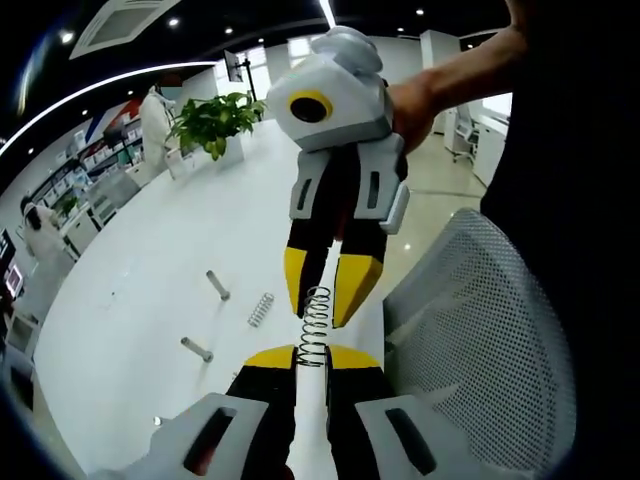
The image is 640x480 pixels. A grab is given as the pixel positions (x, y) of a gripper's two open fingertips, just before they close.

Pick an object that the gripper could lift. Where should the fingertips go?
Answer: [[203, 294], [232, 277]]

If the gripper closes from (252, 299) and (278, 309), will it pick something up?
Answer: Yes

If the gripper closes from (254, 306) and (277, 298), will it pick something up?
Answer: No

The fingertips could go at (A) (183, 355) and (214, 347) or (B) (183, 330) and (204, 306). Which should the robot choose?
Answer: A

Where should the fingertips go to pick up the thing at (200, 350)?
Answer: [[184, 348], [211, 352]]

